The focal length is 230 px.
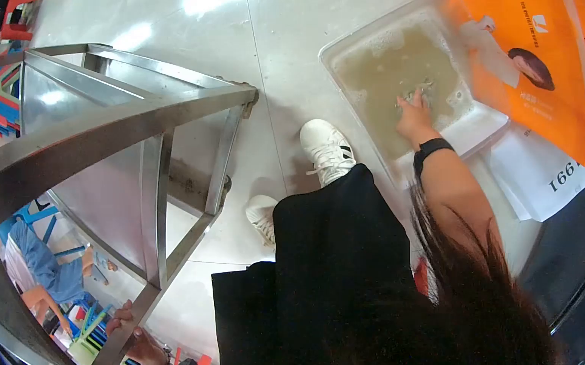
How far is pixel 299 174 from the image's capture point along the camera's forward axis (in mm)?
581

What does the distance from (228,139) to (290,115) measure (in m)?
0.18

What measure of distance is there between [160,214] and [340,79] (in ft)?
1.32

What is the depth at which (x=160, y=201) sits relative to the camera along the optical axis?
0.715 feet

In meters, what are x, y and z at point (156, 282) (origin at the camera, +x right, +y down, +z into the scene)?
(-0.203, 0.152, 0.281)

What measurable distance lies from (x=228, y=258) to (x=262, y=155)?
0.38 m

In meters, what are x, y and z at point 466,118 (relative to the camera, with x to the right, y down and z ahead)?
(0.397, -0.139, 0.407)

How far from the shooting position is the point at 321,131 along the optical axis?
18.69 inches

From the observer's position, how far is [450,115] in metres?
0.43

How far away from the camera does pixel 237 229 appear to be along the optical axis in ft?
2.20

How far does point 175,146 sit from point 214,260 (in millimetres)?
410

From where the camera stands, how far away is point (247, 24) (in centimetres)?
43.9

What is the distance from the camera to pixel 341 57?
41.3cm

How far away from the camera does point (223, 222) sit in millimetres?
676

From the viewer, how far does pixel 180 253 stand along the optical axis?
365 mm

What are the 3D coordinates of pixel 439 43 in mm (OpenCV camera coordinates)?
(318, -299, 363)
